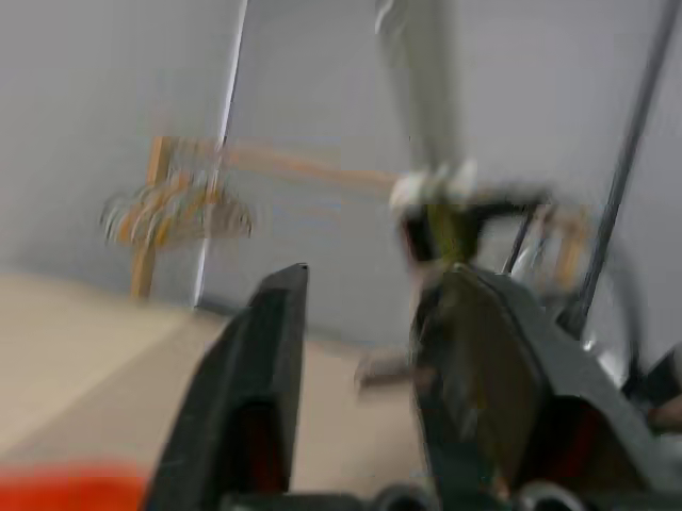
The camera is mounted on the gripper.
(1) In this picture, how far from the camera is pixel column 243, row 229?
Solution: 90.5 centimeters
(2) Which is closer to where the photo was taken from, pixel column 455, row 172 or pixel column 209, row 462?
Solution: pixel column 209, row 462
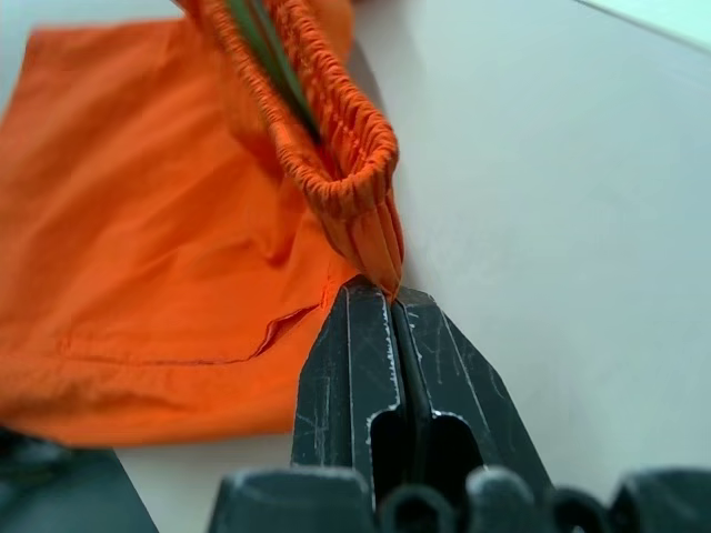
(3) In this picture, how far from the camera is pixel column 197, row 334?
Solution: 17.6 centimeters
(4) Which is closer to where the photo was taken from, pixel column 344, row 107 or pixel column 179, row 392?
Solution: pixel column 344, row 107
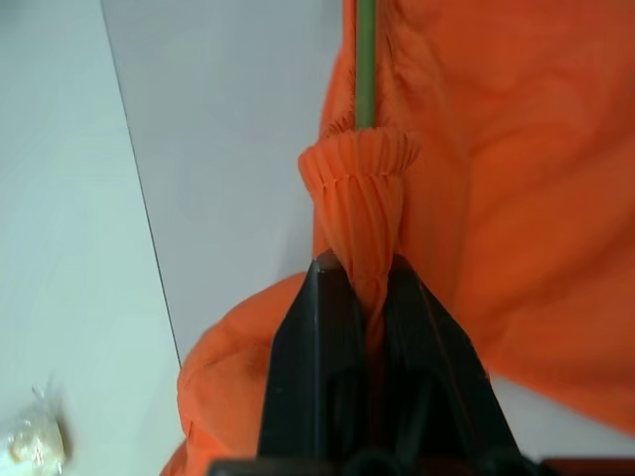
(5) In this picture, how far from the camera is pixel column 547, row 383?
Solution: 19.6 centimeters
(6) Which is closer to where the photo was taken from, pixel column 511, row 336 or pixel column 252, row 206?
Solution: pixel column 511, row 336
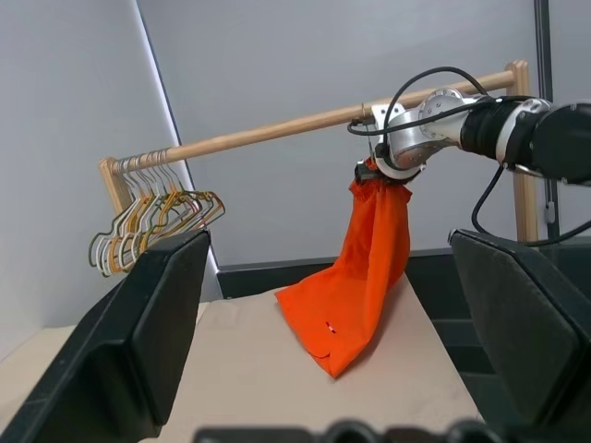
(7) In this picture, how far from the camera is pixel column 360, row 264?
Solution: 65.2 centimeters
(8) Which is closer to where the photo was taken from, pixel column 147, row 214 or pixel column 191, row 329?
Solution: pixel column 191, row 329
